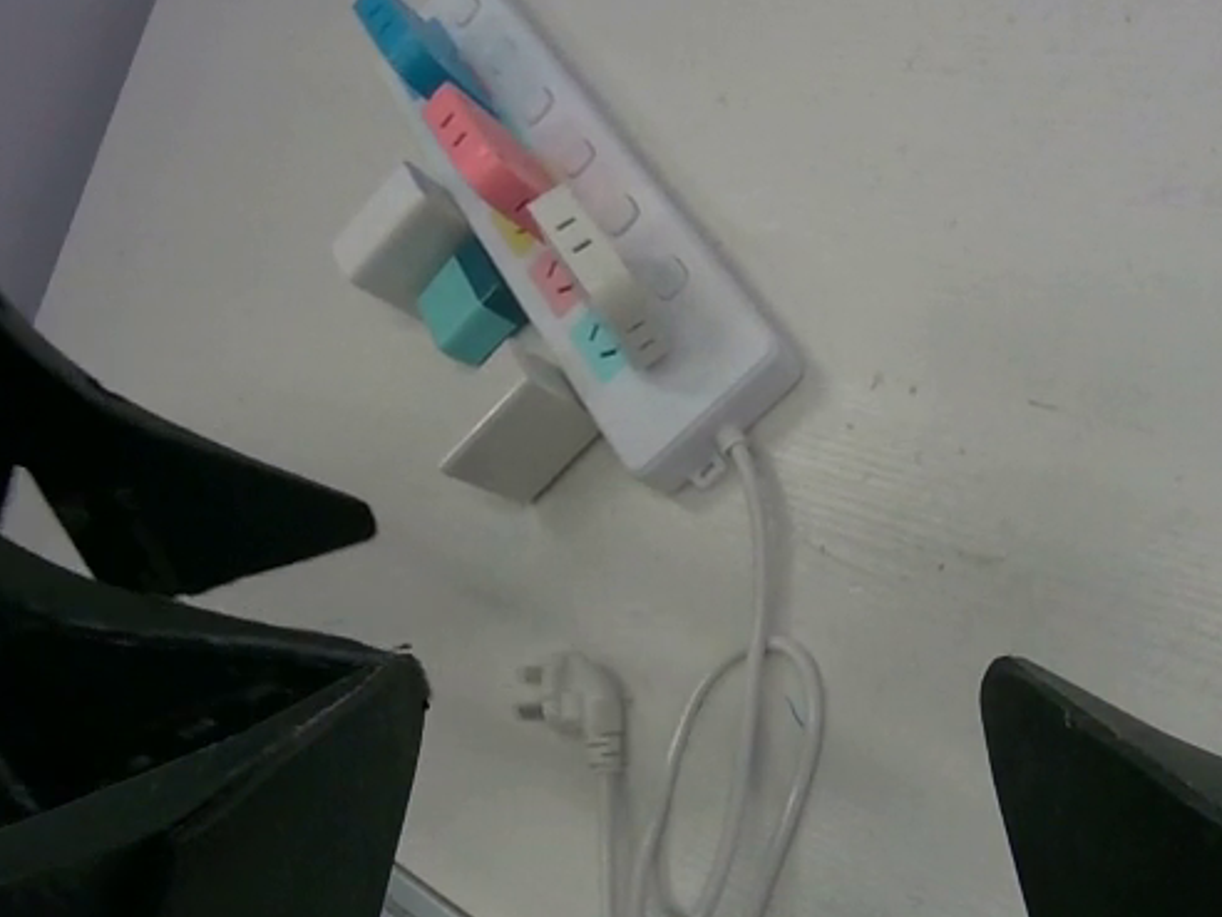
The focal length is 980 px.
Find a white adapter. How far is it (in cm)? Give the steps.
Position in the image: (406, 234)
Edges: (366, 292), (434, 185)
Apparent span = sqrt((434 - 366)^2 + (292 - 185)^2) = 127 px
Physical span ≈ 6.0 cm
Distance = focal length * physical span / apparent span = 980 * 6.0 / 127 = 46.3 cm
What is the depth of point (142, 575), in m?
0.278
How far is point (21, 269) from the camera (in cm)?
70.4
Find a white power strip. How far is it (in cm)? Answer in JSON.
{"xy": [731, 366], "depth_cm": 37.1}
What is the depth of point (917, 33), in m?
0.390
